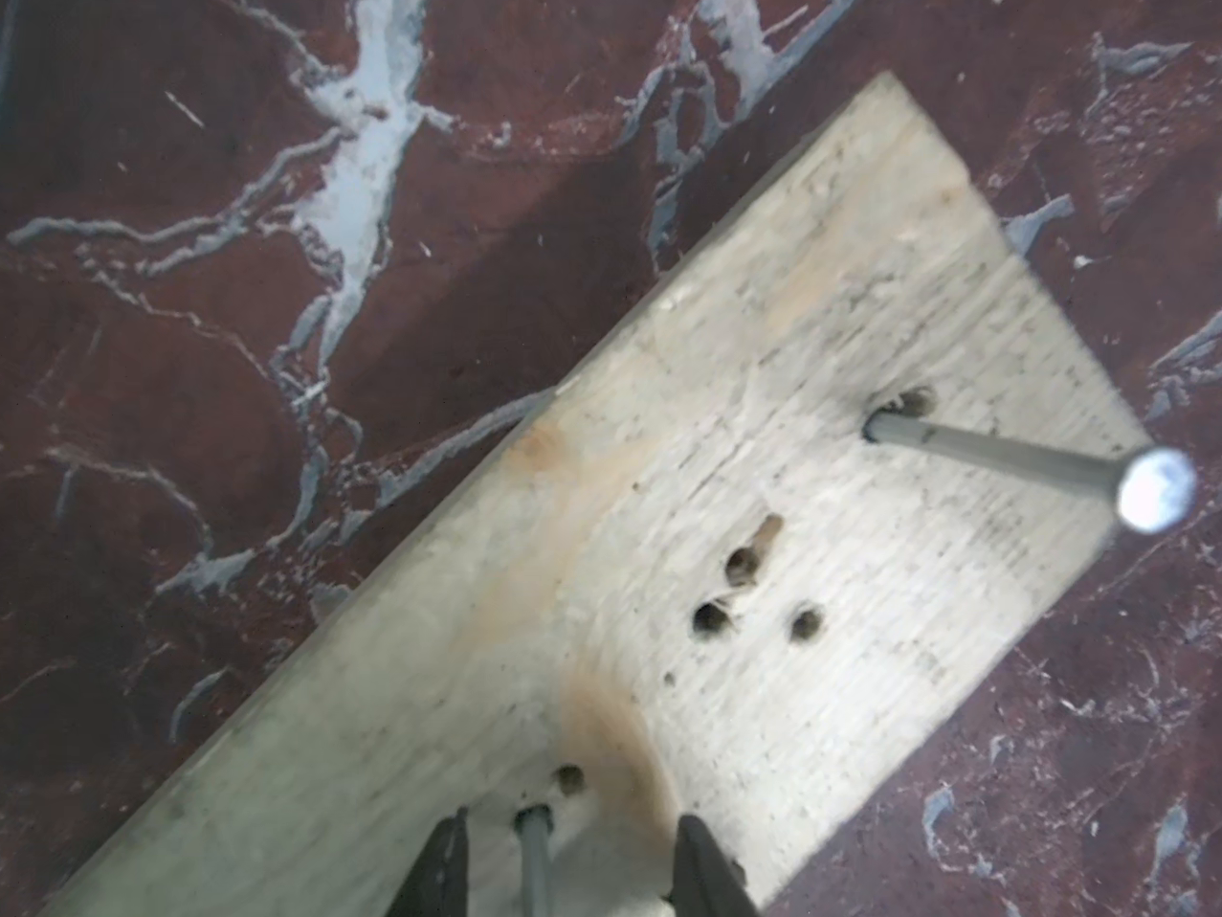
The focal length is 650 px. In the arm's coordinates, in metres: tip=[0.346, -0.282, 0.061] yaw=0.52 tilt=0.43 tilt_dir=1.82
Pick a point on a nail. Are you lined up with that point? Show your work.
Nail: pixel (535, 902)
Going straight down, the gripper lands at: (565, 825)
Error right in the image ~ -0.006 m
Error up in the image ~ -0.006 m
Image right, in the arm's axes = (cos(yaw), sin(yaw)) = (cos(0.52), sin(0.52)) = (0.868, 0.497)
Image up, in the arm's axes = (-sin(yaw), cos(yaw)) = (-0.497, 0.868)
Move = error right * image right + error up * image up = -0.006 * (0.868, 0.497) + (-0.006) * (-0.497, 0.868) = (-0.002, -0.008) m
New position = tip + move = (0.346, -0.282) + (-0.002, -0.008) = (0.344, -0.290) m
Distance to move = sqrt((-0.002)**2 + (-0.008)**2) = 0.008 m
Lined up (within 0.02 m)? 0.008 < 0.02, so yes
